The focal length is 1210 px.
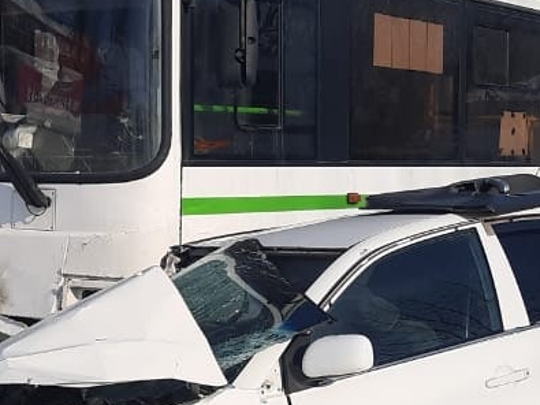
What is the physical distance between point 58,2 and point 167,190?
119 cm

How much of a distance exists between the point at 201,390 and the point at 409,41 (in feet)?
17.0

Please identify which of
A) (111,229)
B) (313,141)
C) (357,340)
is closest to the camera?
(357,340)

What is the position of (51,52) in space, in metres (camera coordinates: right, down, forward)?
(-1.18, -0.81, 6.52)

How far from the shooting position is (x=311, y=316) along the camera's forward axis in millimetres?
4363

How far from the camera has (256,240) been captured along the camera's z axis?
5.13m

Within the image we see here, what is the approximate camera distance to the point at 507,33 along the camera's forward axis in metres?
10.1

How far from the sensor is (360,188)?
8.17 meters

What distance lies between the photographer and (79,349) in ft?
13.7

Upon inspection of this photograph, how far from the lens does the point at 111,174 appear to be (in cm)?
634

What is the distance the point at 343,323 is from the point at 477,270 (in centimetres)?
70

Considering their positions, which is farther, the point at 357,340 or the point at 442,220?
the point at 442,220

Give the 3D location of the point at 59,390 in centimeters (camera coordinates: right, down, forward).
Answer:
(-73, 66, 417)

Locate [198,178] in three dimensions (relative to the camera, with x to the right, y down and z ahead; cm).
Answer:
(-39, -13, 662)

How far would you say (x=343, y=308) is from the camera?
4.49m

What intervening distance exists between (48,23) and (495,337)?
3112mm

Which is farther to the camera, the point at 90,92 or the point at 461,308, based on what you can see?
the point at 90,92

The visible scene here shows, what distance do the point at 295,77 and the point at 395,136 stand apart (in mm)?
1287

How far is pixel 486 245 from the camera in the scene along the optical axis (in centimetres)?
493

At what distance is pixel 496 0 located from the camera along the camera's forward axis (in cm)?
994

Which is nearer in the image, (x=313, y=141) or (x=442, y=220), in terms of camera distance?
(x=442, y=220)

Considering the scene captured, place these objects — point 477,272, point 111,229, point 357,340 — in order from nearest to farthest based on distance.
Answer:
1. point 357,340
2. point 477,272
3. point 111,229

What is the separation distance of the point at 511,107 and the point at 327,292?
600 cm
